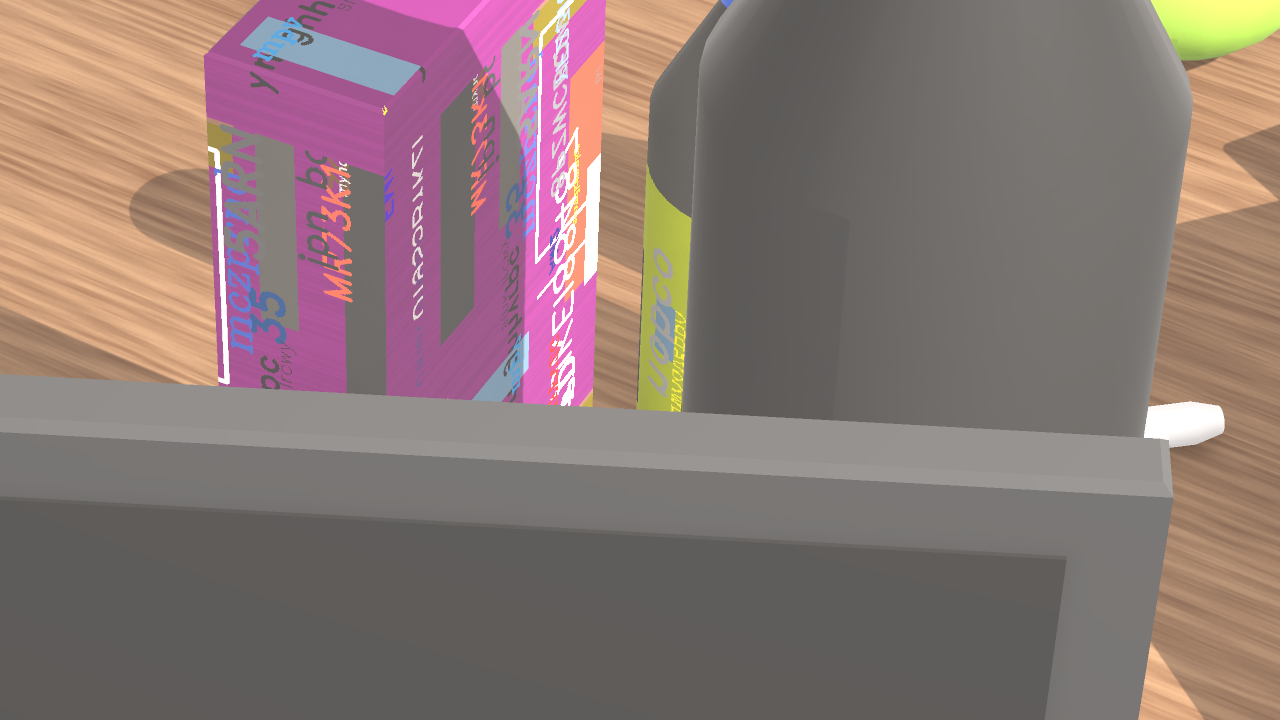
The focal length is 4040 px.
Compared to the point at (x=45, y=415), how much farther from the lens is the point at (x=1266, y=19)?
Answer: The point at (x=1266, y=19) is 72.3 centimeters farther back.
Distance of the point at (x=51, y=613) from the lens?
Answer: It's about 38.5 centimeters away.
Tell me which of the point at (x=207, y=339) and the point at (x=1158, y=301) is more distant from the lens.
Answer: The point at (x=207, y=339), it's more distant.
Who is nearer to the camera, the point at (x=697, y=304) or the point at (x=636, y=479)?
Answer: The nearer one is the point at (x=636, y=479).
